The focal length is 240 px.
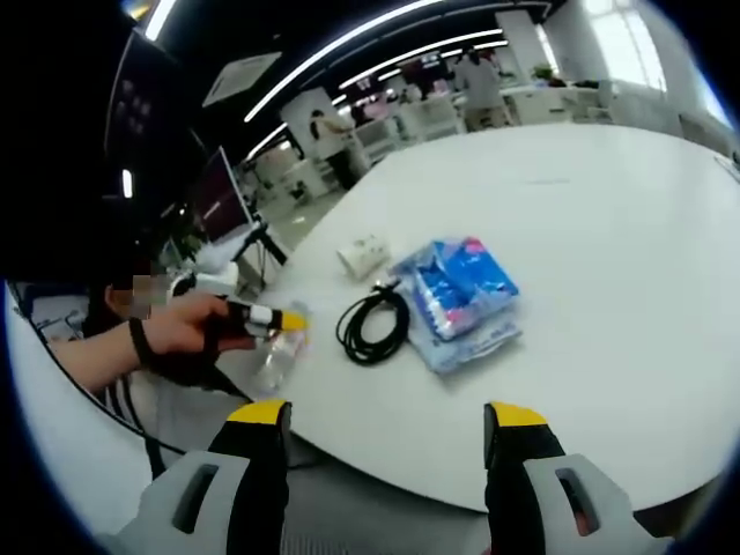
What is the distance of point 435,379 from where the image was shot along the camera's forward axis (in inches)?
9.84

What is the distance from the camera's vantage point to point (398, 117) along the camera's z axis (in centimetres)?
246.8

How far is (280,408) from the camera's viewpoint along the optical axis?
0.306 ft

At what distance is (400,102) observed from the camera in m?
2.598

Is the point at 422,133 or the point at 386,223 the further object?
the point at 422,133

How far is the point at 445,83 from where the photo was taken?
7.217ft

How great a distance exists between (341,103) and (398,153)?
134.55 inches

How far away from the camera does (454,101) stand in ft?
7.174

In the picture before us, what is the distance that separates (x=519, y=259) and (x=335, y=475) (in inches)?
14.46

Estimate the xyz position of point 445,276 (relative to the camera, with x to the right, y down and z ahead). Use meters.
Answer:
(0.084, -0.015, 0.308)

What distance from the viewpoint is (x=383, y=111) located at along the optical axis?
268.3 centimetres

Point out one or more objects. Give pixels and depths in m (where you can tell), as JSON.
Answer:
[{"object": "cup", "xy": [364, 254], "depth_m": 0.413}, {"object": "cable", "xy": [372, 324]}, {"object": "round white table", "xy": [624, 220]}, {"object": "blue packet", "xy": [463, 295], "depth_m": 0.272}, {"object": "bottle", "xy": [278, 353], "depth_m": 0.400}]

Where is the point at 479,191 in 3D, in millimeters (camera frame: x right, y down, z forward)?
(222, -219, 490)

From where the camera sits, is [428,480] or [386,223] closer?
[428,480]

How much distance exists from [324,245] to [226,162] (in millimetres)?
356

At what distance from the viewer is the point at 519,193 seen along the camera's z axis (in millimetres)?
416

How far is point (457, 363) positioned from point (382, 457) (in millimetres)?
126

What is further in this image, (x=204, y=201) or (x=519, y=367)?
(x=204, y=201)
